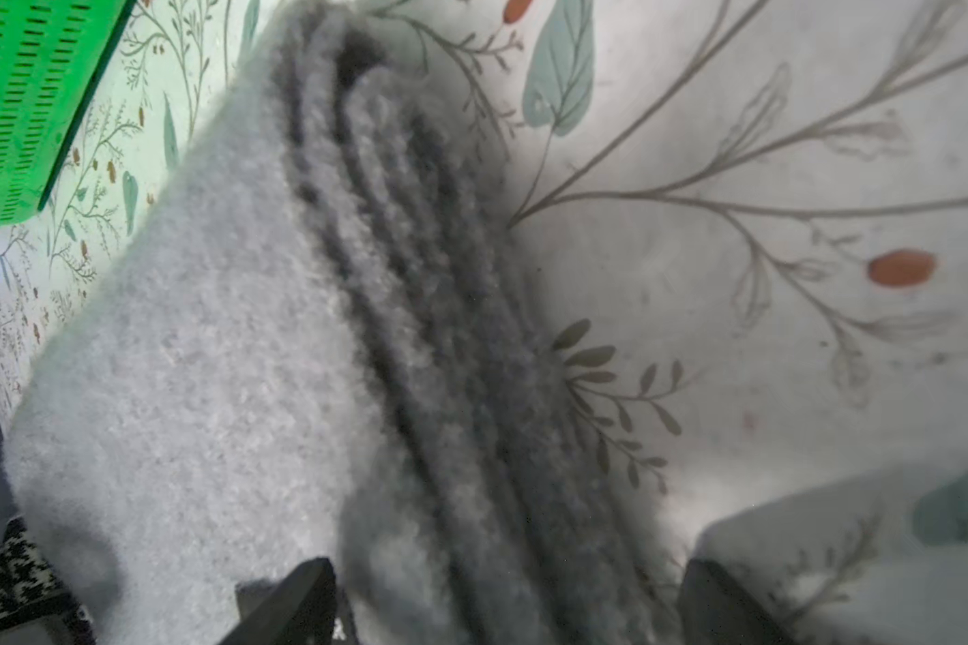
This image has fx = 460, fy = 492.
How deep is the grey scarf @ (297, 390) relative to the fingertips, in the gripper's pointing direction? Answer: roughly 1.8 cm
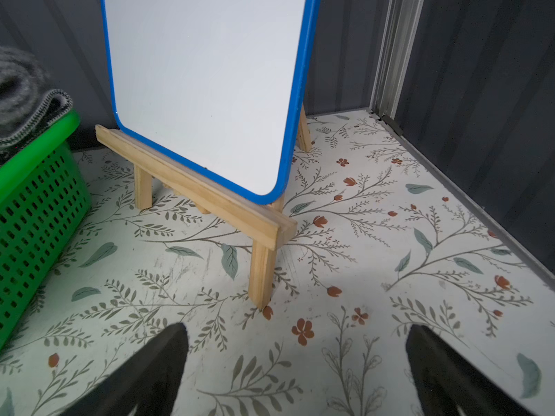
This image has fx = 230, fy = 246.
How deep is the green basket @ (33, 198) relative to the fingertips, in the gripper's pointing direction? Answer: roughly 10.8 cm
